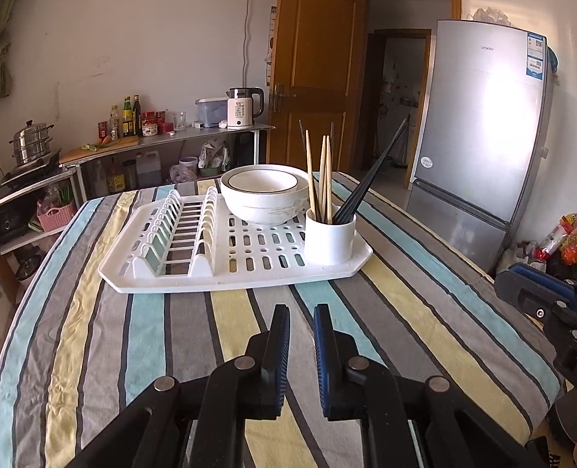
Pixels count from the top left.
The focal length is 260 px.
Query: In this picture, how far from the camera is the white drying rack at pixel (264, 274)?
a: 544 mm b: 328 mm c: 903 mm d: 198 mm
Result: b: 328 mm
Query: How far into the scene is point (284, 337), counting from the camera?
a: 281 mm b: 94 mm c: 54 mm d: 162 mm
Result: b: 94 mm
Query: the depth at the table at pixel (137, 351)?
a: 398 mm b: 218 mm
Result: b: 218 mm
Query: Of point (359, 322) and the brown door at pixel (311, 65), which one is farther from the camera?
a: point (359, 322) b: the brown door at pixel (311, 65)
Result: b: the brown door at pixel (311, 65)
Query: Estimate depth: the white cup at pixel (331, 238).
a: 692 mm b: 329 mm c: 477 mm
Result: b: 329 mm
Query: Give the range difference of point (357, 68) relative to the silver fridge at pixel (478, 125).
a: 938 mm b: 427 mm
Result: a: 938 mm
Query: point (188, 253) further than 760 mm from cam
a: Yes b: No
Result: b: No
